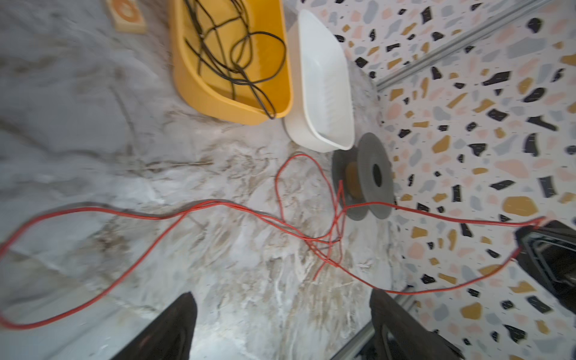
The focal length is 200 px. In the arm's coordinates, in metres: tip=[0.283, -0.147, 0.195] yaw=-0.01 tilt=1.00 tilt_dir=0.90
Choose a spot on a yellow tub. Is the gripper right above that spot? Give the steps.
Yellow tub: at (205, 90)
Going straight down, the gripper lands at: (166, 274)
Error right in the picture ≈ -0.004 m
Error up in the picture ≈ 0.177 m
Picture right, in the arm's axes = (cos(yaw), sin(yaw)) = (cos(-0.01), sin(-0.01)) = (1.000, -0.010)
Picture up, in the arm's axes = (-sin(yaw), cos(yaw)) = (0.010, 1.000)
Move = error right × picture right + error up × picture up = -0.004 × (1.000, -0.010) + 0.177 × (0.010, 1.000) = (-0.002, 0.177) m
Target = tip + move = (0.283, -0.147) + (-0.002, 0.177) = (0.281, 0.030) m
Length of the move = √((-0.002)² + 0.177²) = 0.177 m
Lined up (within 0.02 m)? 0.177 ≥ 0.02, so no
